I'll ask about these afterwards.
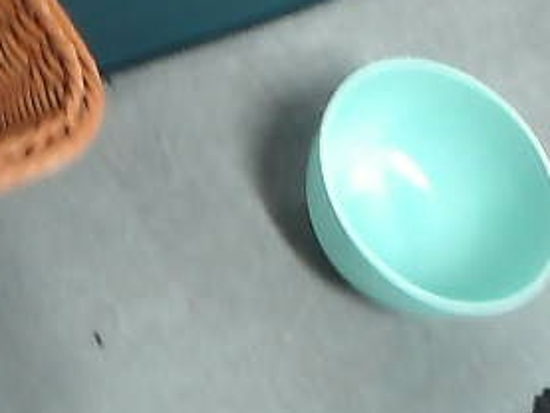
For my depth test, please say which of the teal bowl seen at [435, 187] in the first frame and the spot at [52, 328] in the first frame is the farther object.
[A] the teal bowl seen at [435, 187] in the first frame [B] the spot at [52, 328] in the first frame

A

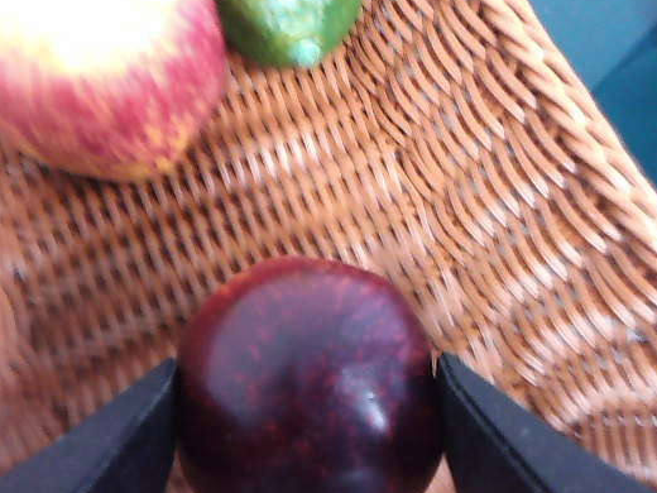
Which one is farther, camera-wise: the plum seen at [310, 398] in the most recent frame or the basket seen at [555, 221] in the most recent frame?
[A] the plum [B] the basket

B

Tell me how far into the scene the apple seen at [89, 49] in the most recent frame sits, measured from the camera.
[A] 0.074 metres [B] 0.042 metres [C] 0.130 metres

C

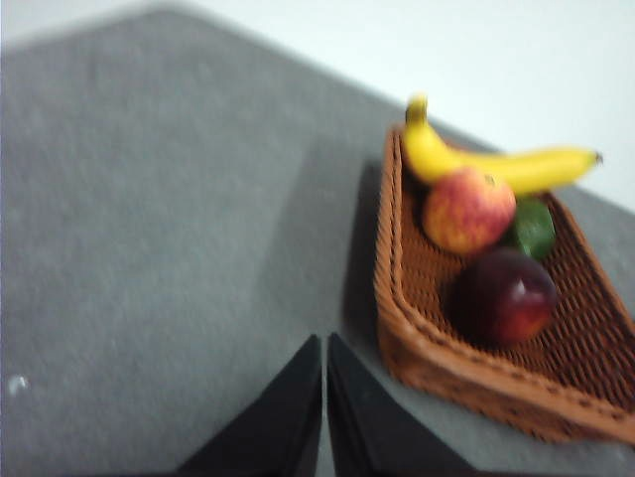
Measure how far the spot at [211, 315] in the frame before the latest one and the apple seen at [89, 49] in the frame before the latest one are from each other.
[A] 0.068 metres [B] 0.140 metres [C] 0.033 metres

A

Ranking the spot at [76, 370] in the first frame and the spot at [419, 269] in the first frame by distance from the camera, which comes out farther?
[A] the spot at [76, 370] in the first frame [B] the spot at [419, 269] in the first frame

B

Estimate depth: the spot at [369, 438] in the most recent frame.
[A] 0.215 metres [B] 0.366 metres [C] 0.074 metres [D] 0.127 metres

C

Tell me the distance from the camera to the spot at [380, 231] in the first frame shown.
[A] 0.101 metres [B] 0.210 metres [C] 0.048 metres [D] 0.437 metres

D

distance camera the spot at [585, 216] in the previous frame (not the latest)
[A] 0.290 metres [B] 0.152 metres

B

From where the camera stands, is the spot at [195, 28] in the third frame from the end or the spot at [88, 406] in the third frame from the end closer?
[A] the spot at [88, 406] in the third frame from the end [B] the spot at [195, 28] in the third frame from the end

A

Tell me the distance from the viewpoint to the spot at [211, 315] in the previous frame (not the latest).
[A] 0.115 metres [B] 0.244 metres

A

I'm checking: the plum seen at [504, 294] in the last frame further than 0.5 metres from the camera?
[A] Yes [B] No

B

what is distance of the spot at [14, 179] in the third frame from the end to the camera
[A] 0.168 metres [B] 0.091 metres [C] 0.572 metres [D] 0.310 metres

D

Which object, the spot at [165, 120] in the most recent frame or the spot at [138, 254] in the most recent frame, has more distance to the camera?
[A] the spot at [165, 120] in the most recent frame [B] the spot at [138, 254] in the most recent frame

A

